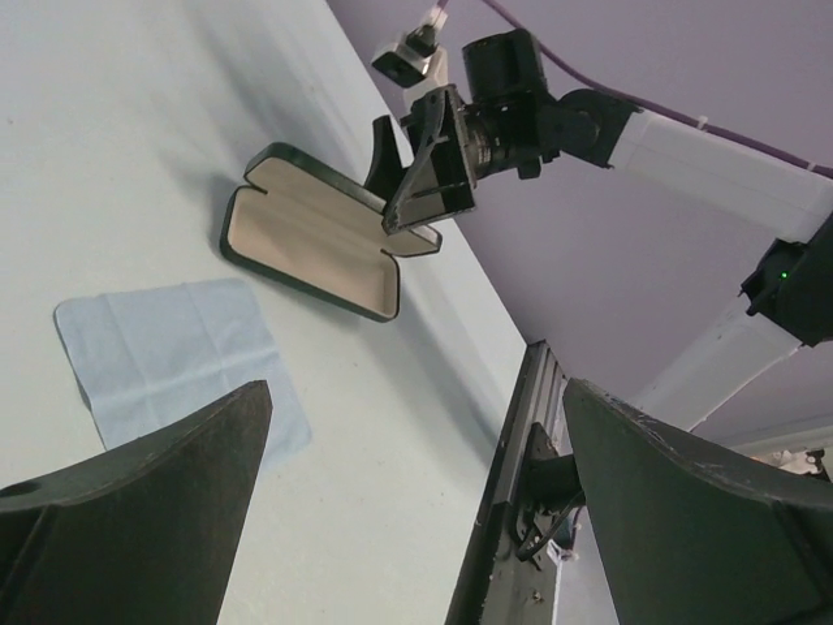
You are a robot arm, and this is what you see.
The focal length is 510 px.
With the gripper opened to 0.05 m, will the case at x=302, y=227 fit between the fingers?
No.
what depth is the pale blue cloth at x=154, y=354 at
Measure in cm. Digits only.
30.0
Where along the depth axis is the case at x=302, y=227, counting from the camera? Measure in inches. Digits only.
17.1
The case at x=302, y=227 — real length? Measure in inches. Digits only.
6.4
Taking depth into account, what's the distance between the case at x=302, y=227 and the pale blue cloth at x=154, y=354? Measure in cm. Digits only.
17.6
